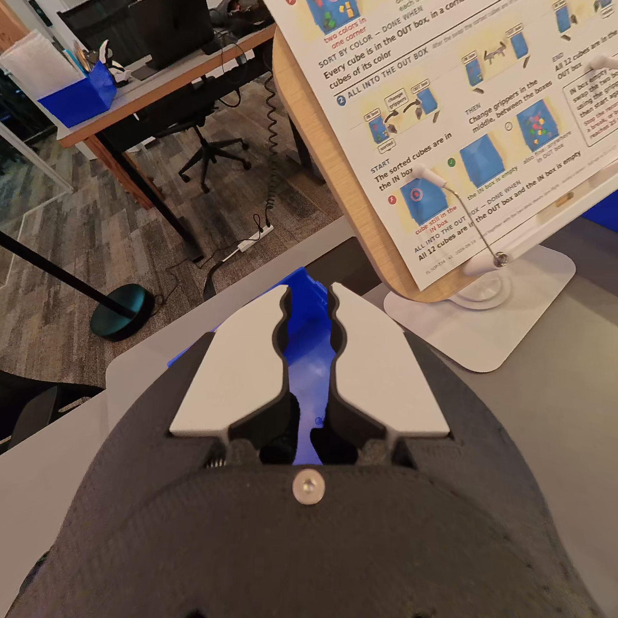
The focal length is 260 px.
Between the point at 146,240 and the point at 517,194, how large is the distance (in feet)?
7.755

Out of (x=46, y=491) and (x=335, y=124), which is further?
(x=46, y=491)

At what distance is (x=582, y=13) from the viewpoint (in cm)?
20.3

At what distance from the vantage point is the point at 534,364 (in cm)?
30.8

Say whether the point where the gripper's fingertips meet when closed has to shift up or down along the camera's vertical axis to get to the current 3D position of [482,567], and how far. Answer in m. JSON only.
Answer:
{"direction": "down", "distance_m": 0.050}

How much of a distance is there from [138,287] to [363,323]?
1.875 meters

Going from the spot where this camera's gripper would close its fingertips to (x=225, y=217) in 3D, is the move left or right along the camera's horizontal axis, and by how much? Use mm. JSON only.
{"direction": "left", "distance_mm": 617}

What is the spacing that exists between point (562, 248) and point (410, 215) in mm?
337

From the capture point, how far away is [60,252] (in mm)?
2286

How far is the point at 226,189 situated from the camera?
83.89 inches

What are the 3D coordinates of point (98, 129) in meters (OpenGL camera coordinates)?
(-0.822, 0.701, -1.014)

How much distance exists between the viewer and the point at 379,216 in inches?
7.59

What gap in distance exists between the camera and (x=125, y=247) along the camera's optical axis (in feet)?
6.752

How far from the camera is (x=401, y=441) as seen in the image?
0.061m

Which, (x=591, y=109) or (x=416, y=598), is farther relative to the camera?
(x=591, y=109)

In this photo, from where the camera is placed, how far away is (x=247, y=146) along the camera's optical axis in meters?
2.393

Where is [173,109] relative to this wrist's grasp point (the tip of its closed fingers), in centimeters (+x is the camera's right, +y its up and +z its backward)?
(-59.6, 86.8, -99.9)

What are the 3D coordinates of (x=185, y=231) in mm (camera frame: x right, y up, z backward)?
(-852, 533, -1793)

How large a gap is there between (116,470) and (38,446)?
2.186 feet

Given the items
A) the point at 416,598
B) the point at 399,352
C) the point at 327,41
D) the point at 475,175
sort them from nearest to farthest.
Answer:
the point at 416,598
the point at 399,352
the point at 327,41
the point at 475,175

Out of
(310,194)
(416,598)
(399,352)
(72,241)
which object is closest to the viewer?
(416,598)

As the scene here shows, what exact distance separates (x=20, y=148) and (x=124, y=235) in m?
1.733

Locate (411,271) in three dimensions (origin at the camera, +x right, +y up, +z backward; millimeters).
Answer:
(79, 29, -199)

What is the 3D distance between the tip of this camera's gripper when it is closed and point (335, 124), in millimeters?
124

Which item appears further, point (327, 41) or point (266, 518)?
point (327, 41)

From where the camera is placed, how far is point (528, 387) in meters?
0.298

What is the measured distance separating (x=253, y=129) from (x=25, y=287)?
2453 mm
